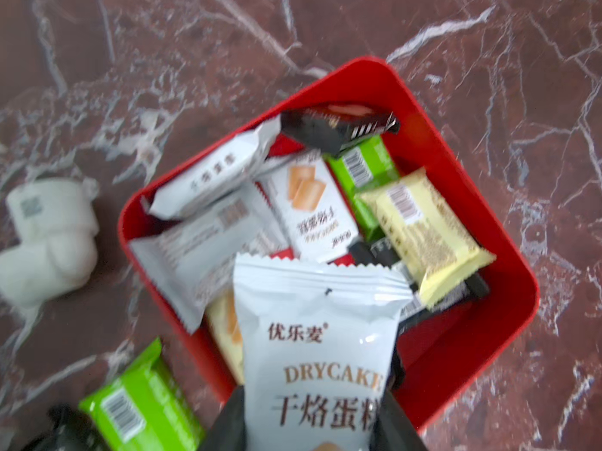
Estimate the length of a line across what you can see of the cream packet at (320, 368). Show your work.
Actual size ≈ 4.0 cm
Endpoints: (244, 373), (389, 365)
Apparent size = sqrt((389 - 244)^2 + (373 - 365)^2) = 145 px
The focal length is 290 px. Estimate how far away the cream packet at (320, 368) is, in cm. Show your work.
Depth = focal length * actual size / apparent size = 290 * 4.0 / 145 = 8.0 cm
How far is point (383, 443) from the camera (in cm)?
7.3
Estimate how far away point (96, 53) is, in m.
0.215
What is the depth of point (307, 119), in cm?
16.7
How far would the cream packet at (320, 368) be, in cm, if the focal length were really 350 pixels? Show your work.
Depth = focal length * actual size / apparent size = 350 * 4.0 / 145 = 9.7 cm
